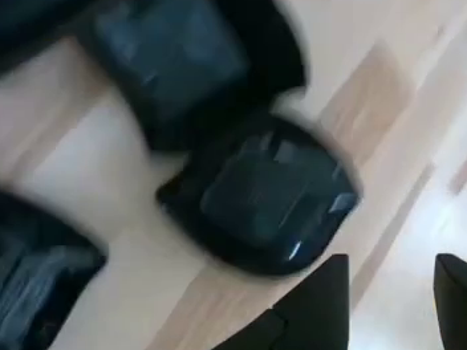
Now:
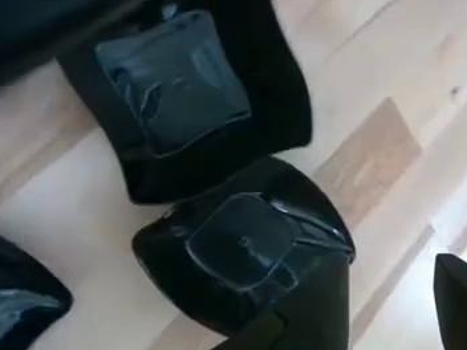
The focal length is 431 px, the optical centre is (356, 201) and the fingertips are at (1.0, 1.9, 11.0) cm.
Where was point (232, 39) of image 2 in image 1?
out of view
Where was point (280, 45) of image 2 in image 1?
[266, 0]
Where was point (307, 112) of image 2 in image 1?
[299, 63]
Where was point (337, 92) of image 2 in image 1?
[330, 36]
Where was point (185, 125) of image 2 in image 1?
[189, 85]
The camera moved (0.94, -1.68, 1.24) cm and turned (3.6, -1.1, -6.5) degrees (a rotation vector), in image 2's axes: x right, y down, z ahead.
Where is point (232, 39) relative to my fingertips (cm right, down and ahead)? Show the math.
Match in image 1: out of view, so can't triangulate
Depth by eye: about 20.3 cm
Right of the camera = (x - centre x) * depth / focal length = (232 - 356) * 20.3 / 431 = -5.8 cm
Down from the camera = (y - centre y) * depth / focal length = (39 - 201) * 20.3 / 431 = -7.6 cm
Offset = (right, down, depth) - fingertips = (-5.8, -7.6, 20.3) - (1.0, 1.9, 11.0) = (-6.8, -9.5, 9.3) cm
Between the fingers? no
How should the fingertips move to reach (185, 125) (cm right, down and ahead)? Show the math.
Match in image 1: (189, 85)
Lens distortion: small
Without the rotation = (189, 85) rotated by (-3.6, 1.1, 6.5) degrees = (213, 97)
Shift in x = 213 - 185 = 28 px
Pixels from centre = 213 - 356 = -143 px
Depth = (focal length * move right - pixels from centre * move ahead) / shift = (431 * 0.94 - (-143) * 1.24) / 28 = (405.14 - (-177.32)) / 28 = 582.46 / 28 = 20.8 cm
Right of the camera = (x - centre x) * depth / focal length = (185 - 356) * 20.8 / 431 = -8.3 cm
Down from the camera = (y - centre y) * depth / focal length = (125 - 201) * 20.8 / 431 = -3.7 cm
Offset = (right, down, depth) - fingertips = (-8.3, -3.7, 20.8) - (1.0, 1.9, 11.0) = (-9.3, -5.6, 9.8) cm
Between the fingers? no
